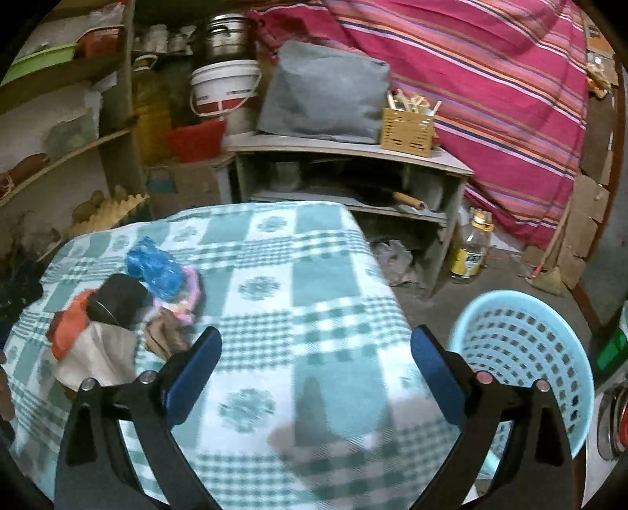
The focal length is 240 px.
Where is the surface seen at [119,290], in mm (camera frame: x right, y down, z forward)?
(-233, 40, 216)

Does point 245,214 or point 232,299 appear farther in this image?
point 245,214

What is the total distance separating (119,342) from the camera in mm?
184

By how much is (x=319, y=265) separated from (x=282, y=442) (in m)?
0.220

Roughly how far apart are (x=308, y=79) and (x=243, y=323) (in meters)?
0.741

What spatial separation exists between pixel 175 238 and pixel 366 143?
2.017 ft

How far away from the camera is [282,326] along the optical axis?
0.241m

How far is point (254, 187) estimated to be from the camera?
2.759 feet

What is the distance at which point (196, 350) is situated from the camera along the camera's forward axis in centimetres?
8.2

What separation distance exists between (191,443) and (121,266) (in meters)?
0.323

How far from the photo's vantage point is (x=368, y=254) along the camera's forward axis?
1.123 ft

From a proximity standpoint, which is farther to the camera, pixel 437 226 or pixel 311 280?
pixel 437 226

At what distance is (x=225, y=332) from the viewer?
0.233m

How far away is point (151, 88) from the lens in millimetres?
597

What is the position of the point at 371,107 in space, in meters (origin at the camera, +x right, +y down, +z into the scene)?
(0.174, -0.461, 0.626)

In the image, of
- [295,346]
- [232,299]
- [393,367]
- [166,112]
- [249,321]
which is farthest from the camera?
[166,112]

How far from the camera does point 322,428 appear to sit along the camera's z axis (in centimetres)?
15.6
